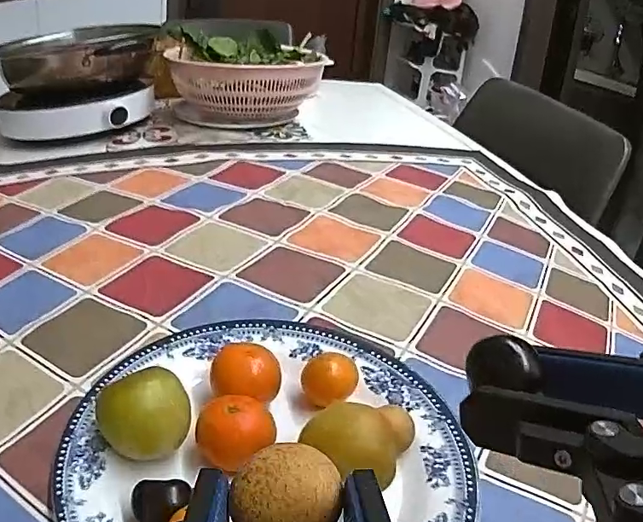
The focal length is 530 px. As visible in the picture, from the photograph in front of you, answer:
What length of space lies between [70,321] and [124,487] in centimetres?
15.7

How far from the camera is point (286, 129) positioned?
77.9 cm

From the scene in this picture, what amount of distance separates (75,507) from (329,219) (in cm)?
36.6

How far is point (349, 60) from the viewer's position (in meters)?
2.398

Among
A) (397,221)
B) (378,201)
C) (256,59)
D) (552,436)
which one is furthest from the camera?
(256,59)

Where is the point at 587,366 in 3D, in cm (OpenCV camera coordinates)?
(8.2, 2.9, 14.3)

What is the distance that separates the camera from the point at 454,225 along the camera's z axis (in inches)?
21.54

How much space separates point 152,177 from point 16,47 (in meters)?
0.379

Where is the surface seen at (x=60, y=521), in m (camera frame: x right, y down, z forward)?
(-0.119, 0.115, 0.196)

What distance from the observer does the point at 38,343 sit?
0.317 metres

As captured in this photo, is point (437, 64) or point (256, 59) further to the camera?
point (437, 64)

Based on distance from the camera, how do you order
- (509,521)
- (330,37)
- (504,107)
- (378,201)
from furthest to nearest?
(330,37), (504,107), (378,201), (509,521)

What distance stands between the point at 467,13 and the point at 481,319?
199.6cm

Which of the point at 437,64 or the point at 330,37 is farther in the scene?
the point at 330,37

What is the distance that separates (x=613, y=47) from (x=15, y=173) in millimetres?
2786

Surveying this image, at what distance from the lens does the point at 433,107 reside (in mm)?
2122

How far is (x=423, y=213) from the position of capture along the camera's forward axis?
0.560m

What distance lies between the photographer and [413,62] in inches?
83.05

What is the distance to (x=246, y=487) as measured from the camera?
105 mm

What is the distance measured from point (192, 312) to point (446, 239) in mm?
270

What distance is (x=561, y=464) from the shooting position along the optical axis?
11.0 centimetres

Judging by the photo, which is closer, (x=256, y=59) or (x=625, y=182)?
(x=256, y=59)

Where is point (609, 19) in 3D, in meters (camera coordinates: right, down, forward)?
(1.477, -1.309, 2.217)
